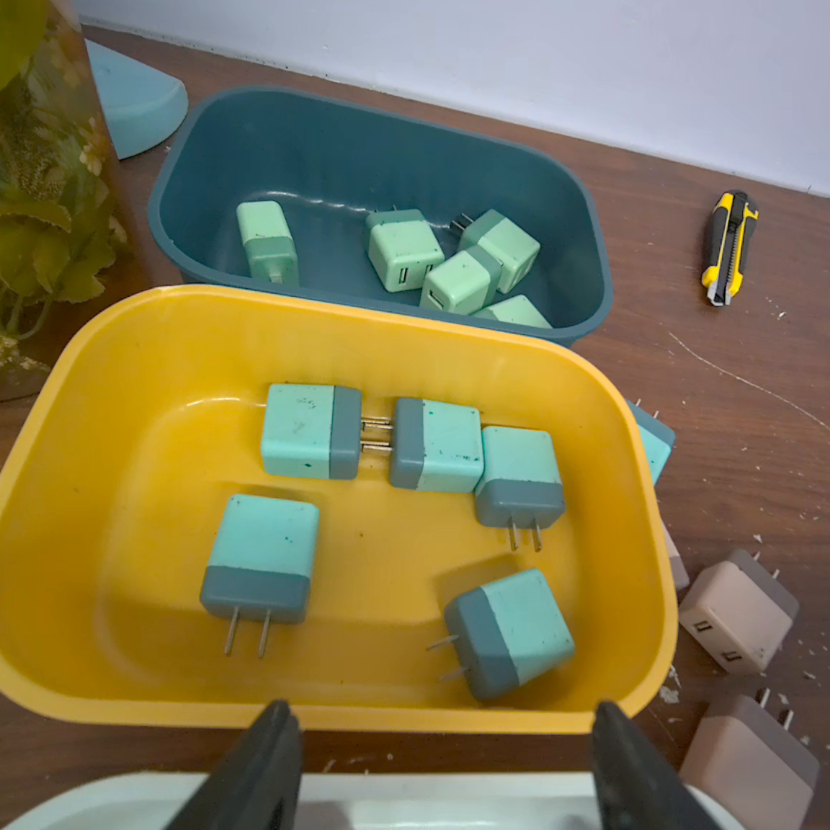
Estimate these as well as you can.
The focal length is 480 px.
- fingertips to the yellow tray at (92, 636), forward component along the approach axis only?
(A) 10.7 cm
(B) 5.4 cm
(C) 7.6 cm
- (C)
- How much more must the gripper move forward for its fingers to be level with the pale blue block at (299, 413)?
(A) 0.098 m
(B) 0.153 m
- (B)
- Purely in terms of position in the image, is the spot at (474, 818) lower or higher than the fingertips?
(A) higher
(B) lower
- (B)
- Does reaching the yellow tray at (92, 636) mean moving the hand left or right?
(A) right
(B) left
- (B)
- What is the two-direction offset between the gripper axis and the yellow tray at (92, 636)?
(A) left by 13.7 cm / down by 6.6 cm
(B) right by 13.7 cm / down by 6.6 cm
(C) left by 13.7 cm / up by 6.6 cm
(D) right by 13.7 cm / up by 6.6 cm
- (A)
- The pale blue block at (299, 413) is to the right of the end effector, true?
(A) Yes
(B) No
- (B)
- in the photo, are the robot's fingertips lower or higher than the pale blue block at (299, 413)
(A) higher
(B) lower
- (B)
